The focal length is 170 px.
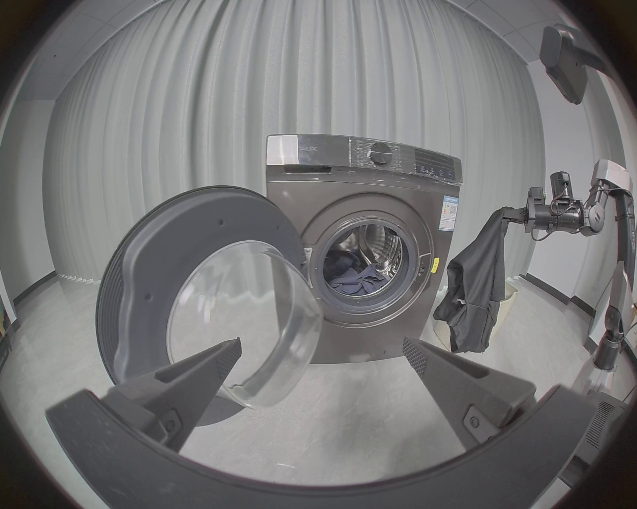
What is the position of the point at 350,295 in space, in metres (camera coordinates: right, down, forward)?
(0.125, 0.159, 0.637)

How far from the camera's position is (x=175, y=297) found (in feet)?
0.540

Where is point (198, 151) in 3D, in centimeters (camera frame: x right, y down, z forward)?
(-68.7, -59.3, 78.3)

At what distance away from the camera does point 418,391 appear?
512mm

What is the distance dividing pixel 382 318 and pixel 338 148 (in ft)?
1.878

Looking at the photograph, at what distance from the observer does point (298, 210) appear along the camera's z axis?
17.66 inches

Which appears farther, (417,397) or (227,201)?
(417,397)

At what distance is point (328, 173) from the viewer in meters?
0.414

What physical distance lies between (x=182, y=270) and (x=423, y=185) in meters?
0.571

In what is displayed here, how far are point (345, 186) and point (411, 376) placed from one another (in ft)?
2.609

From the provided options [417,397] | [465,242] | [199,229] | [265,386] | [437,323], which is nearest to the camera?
[199,229]

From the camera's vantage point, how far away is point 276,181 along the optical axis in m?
0.420

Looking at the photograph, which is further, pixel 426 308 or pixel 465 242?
pixel 465 242

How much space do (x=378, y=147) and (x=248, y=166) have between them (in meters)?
0.765

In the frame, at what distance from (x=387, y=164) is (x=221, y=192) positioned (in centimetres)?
39.6

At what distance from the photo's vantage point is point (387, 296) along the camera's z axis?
57.4cm

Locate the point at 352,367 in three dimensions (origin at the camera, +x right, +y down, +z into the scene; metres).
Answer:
(0.151, 0.496, 0.656)

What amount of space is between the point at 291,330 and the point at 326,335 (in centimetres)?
25.9

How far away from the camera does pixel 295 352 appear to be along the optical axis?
35.8 cm

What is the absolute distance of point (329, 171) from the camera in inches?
16.23

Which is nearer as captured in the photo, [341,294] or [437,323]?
[341,294]

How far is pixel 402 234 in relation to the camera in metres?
0.481

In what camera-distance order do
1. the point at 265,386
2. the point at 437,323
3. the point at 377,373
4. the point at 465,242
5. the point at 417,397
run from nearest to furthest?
the point at 265,386
the point at 417,397
the point at 377,373
the point at 437,323
the point at 465,242
